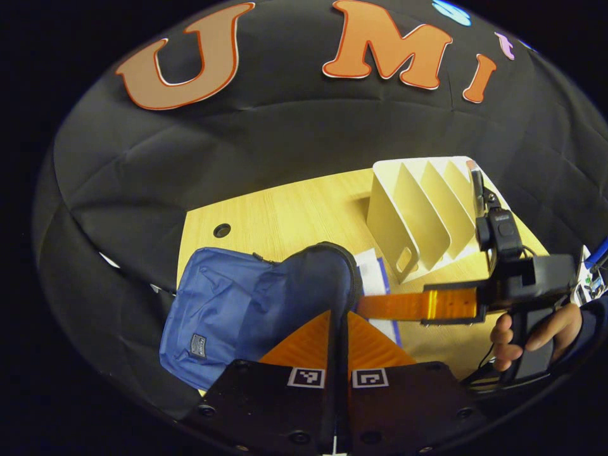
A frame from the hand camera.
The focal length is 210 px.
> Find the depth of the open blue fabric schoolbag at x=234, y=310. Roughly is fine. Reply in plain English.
It's about 32cm away.
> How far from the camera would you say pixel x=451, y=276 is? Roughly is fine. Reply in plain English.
Its depth is about 40cm.
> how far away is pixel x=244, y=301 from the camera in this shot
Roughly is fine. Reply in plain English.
34cm from the camera.
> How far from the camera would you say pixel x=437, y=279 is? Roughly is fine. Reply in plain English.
About 40cm from the camera.
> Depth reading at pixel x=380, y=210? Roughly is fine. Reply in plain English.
I'd estimate 45cm.
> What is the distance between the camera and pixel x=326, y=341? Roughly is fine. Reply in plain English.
10cm from the camera.
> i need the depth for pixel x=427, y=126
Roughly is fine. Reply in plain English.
Its depth is about 55cm.
